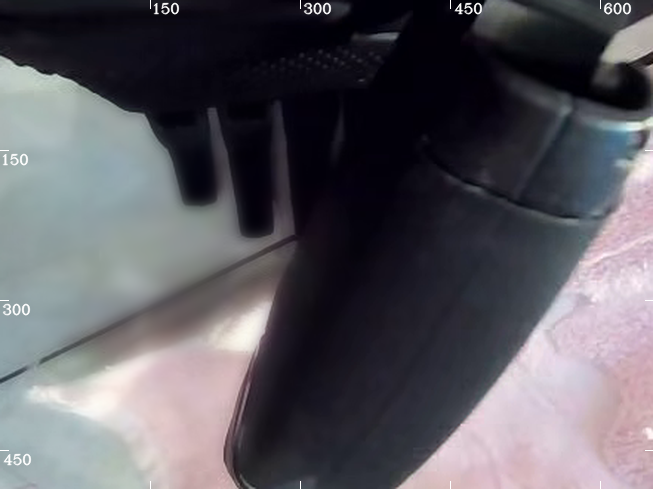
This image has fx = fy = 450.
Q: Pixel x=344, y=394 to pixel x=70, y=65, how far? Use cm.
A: 7.0 centimetres
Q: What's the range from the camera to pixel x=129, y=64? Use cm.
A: 6.9 centimetres
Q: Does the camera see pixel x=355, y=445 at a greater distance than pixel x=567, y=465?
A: no
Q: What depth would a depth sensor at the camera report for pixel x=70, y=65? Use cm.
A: 6.8 centimetres
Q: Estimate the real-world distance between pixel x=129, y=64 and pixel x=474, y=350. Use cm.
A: 6.9 centimetres
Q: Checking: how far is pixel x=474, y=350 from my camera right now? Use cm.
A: 6.8 centimetres
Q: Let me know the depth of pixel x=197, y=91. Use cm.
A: 7.8 centimetres
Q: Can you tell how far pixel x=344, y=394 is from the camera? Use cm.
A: 7.4 centimetres
